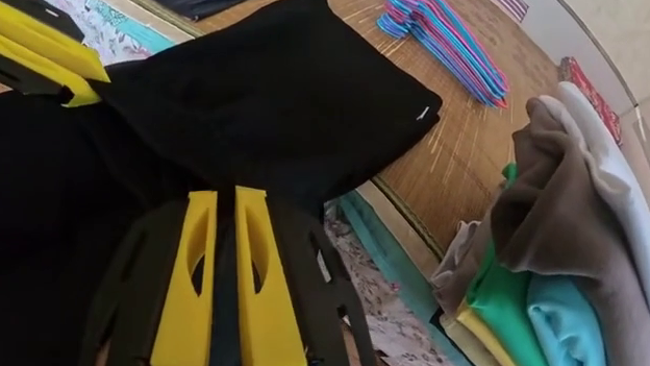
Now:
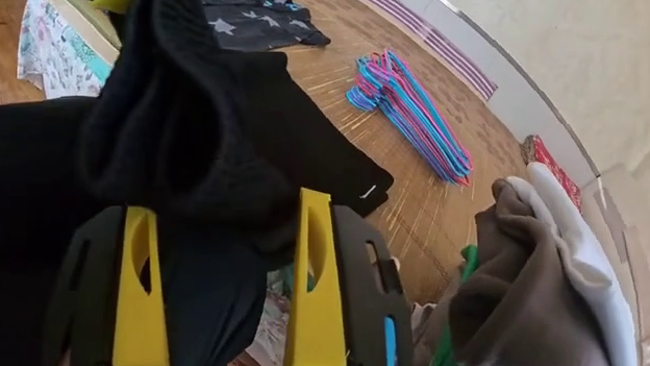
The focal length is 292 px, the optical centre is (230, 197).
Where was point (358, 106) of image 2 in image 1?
[390, 33]
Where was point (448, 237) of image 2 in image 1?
[490, 158]
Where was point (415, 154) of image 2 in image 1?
[451, 78]
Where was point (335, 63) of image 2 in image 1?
out of view
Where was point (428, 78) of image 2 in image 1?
[458, 0]
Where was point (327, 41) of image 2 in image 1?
out of view
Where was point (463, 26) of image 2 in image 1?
out of view
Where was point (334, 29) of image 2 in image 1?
out of view
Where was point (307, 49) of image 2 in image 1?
out of view
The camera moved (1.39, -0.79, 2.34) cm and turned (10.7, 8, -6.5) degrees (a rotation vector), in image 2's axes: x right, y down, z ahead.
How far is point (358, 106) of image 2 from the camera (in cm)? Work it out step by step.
Same point in image 1: (390, 33)
Lens distortion: too large to triangulate
Estimated depth ≈ 51.4 cm
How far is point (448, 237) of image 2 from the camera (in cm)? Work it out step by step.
Same point in image 1: (490, 158)
Lens distortion: too large to triangulate
Estimated depth ≈ 39.8 cm
